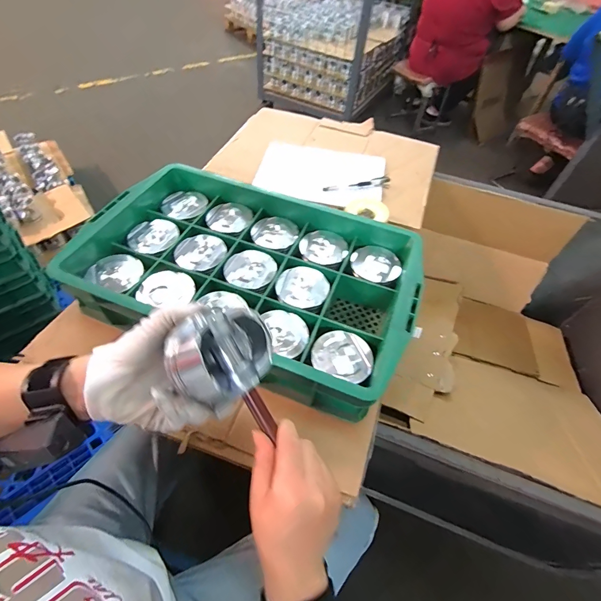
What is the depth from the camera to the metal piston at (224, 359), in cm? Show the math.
Edges: (163, 359), (271, 359)
True size across the line of sight ≈ 10.1 cm
Apparent size = 271 − 163 = 108 px
Focal length ≈ 340 px
Distance = focal length × true size / apparent size = 340 × 10.1 / 108 = 31.8 cm
